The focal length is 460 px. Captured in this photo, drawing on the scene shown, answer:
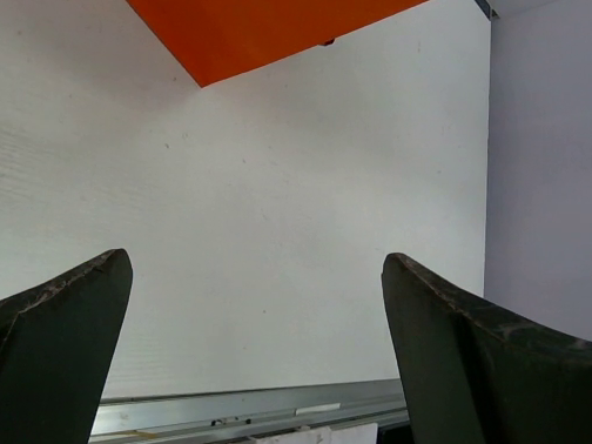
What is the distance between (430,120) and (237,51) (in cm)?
43.6

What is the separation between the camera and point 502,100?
92.2 centimetres

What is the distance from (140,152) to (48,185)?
0.07 meters

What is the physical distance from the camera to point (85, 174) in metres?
0.31

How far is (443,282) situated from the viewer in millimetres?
115

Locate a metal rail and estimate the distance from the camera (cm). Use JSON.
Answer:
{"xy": [246, 414], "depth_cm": 41.2}

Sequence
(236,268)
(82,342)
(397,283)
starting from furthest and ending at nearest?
1. (236,268)
2. (397,283)
3. (82,342)

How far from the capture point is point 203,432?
37.7 cm

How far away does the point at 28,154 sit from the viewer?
27.9 centimetres

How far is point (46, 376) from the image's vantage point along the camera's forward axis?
94 millimetres

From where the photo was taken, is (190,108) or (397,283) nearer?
(397,283)

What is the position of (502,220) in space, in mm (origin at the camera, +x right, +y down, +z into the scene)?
(385, -4, 880)

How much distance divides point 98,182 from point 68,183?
0.02 m

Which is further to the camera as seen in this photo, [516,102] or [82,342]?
[516,102]

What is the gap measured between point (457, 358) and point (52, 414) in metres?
0.09

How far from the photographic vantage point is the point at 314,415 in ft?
1.58

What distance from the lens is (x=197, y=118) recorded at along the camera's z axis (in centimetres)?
37.7

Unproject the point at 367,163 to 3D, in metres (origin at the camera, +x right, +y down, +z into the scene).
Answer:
(0.086, -0.071, 0.564)
